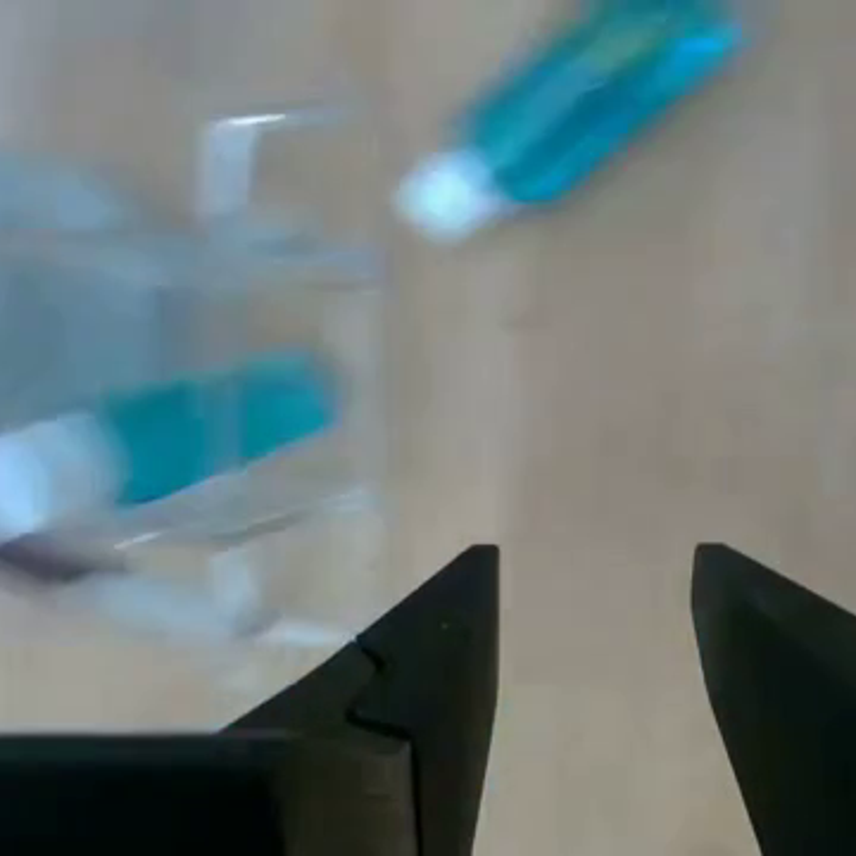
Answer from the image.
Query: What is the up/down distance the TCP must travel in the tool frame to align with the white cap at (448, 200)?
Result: The white cap at (448, 200) is 4.4cm up.
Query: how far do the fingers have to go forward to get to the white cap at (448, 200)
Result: Roughly 11.6cm ahead of the tips.
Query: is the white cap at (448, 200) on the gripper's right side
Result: no
